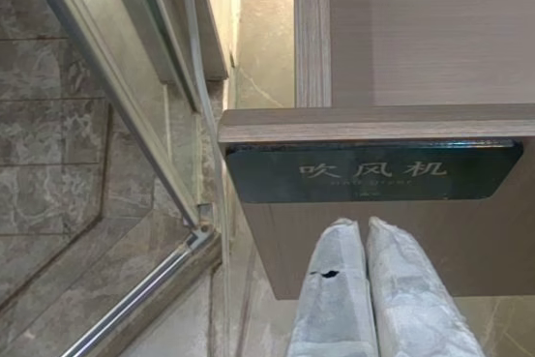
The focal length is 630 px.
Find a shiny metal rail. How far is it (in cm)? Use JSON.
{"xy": [201, 235], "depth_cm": 58.9}
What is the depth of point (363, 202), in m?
0.244
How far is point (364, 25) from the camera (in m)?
0.419
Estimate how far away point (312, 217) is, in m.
0.251
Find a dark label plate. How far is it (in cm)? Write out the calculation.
Location: (304, 172)
Edges: (230, 173), (511, 169)
Apparent span = √((511 - 230)² + (173 - 169)²) = 281 px
Real span ≈ 9.8 cm
Depth = focal length × real span / apparent span = 630 × 9.8 / 281 = 22.0 cm
